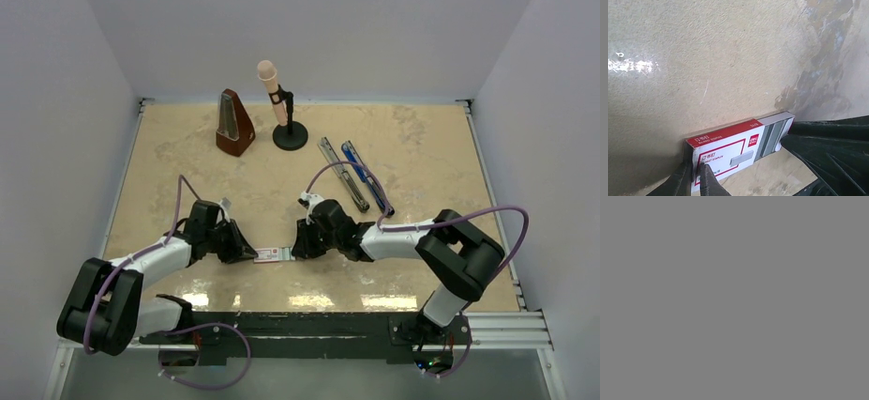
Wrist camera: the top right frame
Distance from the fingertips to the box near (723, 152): two centimetres.
